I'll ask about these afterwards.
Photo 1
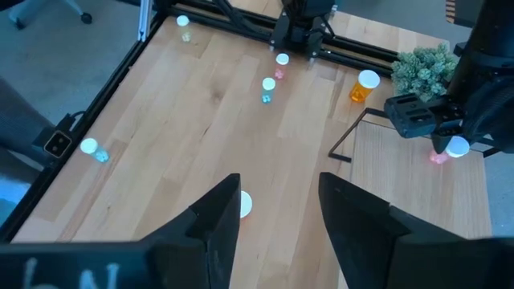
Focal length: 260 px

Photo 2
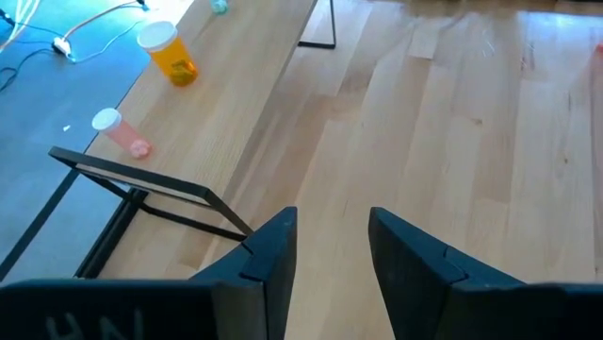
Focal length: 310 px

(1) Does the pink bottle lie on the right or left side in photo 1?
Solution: right
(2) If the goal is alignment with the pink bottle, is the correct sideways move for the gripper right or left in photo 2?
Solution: left
